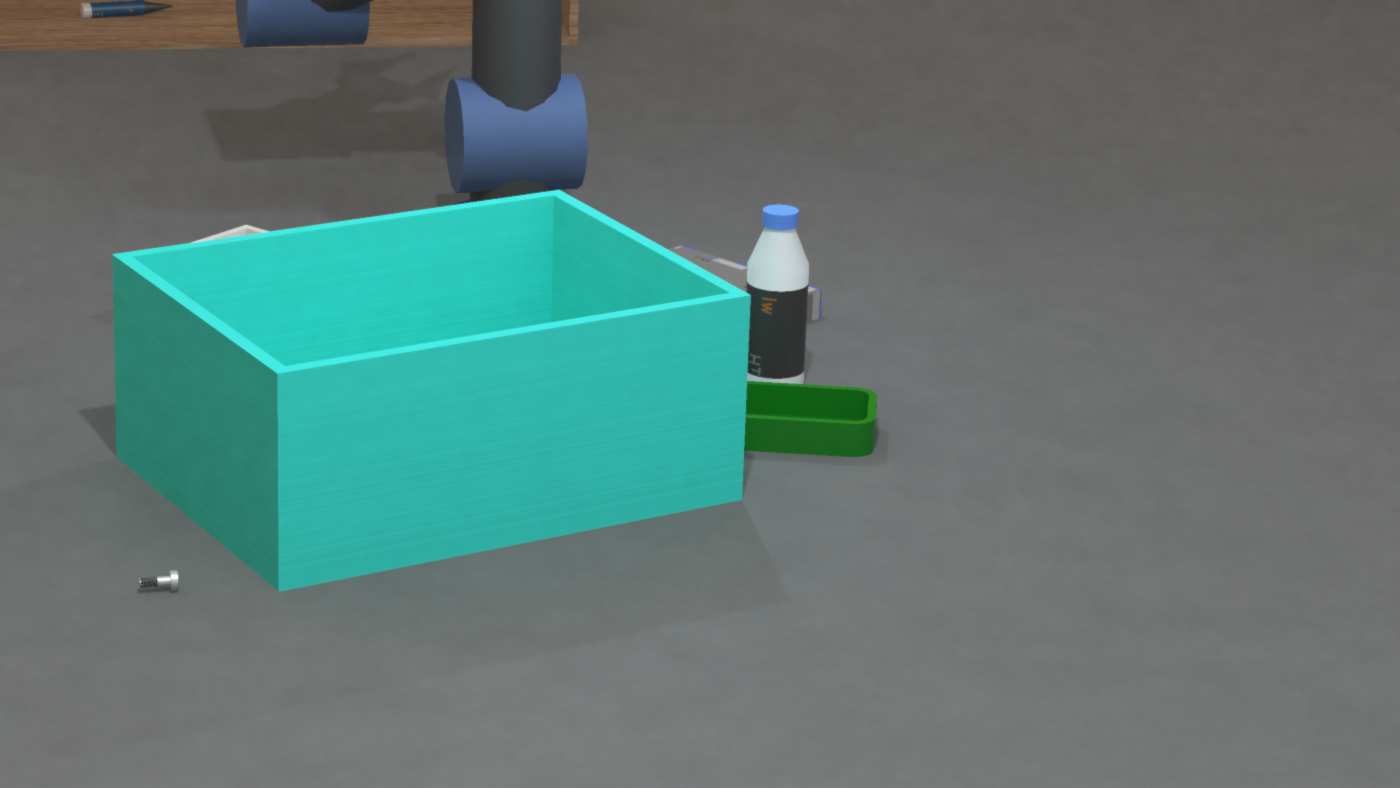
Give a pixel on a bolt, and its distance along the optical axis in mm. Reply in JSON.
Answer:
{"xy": [162, 581], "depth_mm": 2651}

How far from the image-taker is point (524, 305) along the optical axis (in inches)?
119.98

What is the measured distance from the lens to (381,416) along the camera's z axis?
104.84 inches

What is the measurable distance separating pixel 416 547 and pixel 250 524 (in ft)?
0.409

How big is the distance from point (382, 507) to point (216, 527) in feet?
0.471

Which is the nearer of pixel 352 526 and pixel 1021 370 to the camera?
pixel 352 526

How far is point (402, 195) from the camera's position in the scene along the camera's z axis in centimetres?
358.0

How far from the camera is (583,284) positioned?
3.008m

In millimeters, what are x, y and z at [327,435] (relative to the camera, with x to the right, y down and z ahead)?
(-270, 30, 2644)

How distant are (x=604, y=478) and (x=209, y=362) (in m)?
0.314

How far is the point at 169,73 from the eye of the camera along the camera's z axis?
396.4 centimetres

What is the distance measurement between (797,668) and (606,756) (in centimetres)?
19.9

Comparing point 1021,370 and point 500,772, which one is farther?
point 1021,370

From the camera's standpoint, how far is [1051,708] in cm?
252.3

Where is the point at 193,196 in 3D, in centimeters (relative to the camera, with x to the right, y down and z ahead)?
(-49.4, -19.2, 355.3)

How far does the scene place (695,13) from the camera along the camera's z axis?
4290 mm

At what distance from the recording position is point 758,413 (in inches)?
119.57
